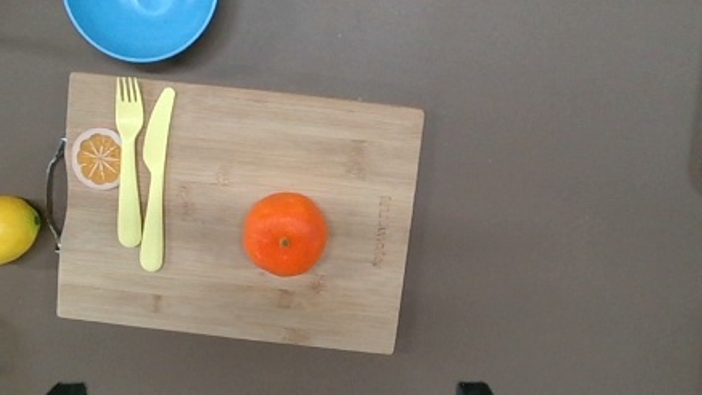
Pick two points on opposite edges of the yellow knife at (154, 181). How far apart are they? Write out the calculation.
Physical size ≈ 16.6 cm
Edge pixels: (148, 270), (161, 94)
Apparent size = √((161 − 148)² + (270 − 94)²) = 176 px
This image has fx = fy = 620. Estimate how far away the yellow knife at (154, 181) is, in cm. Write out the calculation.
Distance from the camera = focal length × physical size ÷ apparent size = 620 × 16.6 ÷ 176 = 58.5 cm
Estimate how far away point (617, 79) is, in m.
0.573
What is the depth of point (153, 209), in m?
0.580
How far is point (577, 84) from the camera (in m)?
0.574
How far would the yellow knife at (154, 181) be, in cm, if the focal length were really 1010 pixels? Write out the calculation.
Distance from the camera = focal length × physical size ÷ apparent size = 1010 × 16.6 ÷ 176 = 95.3 cm
